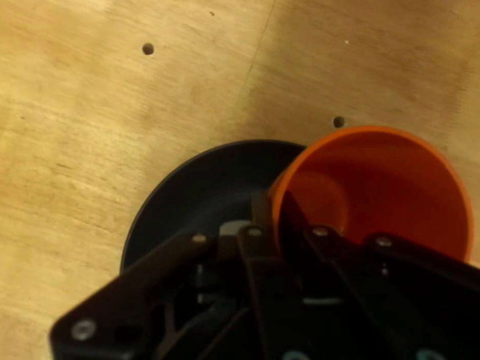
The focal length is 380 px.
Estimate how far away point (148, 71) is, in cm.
29.4
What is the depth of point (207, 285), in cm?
12.0
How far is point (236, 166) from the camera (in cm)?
23.8
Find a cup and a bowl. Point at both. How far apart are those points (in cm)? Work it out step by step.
Cup: pixel (391, 175), depth ≈ 18.2 cm
Bowl: pixel (196, 200), depth ≈ 24.1 cm
Gap in the image plane ≈ 9.6 cm
Depth gap = 24.1 − 18.2 = 5.9 cm
Distance = √(gap in the image plane² + depth gap²) = √(9.6² + 5.9²) = 11.3 cm
